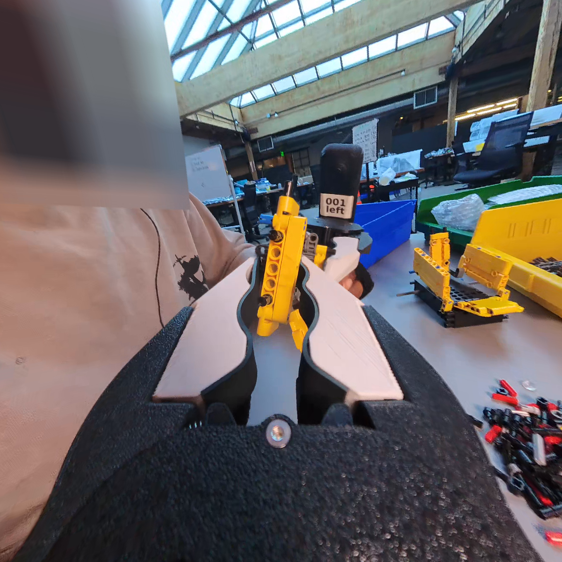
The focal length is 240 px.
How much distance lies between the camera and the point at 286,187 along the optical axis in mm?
125

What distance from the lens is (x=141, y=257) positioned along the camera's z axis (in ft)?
0.92

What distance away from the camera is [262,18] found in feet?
16.19

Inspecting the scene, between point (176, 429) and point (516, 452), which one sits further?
point (516, 452)

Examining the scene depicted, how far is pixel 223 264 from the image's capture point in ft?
1.48

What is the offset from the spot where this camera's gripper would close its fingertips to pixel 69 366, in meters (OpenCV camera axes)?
(-0.166, 0.082, 0.033)

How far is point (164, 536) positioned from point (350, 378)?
5.0cm

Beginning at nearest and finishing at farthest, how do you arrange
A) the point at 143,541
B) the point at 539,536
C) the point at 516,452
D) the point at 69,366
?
1. the point at 143,541
2. the point at 539,536
3. the point at 516,452
4. the point at 69,366

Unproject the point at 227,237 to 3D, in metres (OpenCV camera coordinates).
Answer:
(-0.104, -0.084, 0.458)

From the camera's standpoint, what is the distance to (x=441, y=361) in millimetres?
254

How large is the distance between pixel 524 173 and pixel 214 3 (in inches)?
238.92

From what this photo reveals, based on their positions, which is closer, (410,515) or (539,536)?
(410,515)

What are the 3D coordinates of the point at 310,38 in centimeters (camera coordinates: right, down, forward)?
(51.1, -426.3, 414.0)

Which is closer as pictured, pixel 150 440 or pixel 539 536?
pixel 150 440

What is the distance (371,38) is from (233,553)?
577.7 centimetres

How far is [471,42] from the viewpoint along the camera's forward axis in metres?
4.74

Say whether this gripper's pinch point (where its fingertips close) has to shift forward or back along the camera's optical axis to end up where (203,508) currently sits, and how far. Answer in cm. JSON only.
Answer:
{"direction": "back", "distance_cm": 11.1}

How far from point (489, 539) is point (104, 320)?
26.9cm

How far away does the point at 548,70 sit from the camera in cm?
346.6

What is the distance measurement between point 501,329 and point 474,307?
0.168 feet

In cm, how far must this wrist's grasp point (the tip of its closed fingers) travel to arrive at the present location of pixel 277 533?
12.7

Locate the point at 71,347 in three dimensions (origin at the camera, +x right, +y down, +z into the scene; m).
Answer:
(-0.170, 0.054, 0.191)

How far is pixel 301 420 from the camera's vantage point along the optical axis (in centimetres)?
22.0

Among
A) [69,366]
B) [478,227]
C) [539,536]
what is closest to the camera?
[539,536]

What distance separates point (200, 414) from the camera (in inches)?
2.48

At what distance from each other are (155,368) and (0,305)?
0.18m

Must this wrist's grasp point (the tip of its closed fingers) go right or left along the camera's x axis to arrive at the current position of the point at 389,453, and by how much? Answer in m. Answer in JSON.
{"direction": "right", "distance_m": 0.022}
